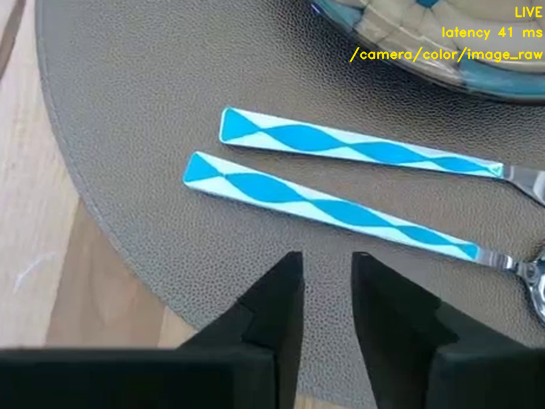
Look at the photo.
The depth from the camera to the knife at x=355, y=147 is 161 mm.
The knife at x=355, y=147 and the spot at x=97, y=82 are 116 mm apart.
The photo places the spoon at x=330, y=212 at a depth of 158 mm.
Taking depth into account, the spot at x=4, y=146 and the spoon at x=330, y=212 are 141 mm apart.
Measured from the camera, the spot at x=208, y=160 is 162 mm away.
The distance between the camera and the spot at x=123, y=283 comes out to 158 mm.
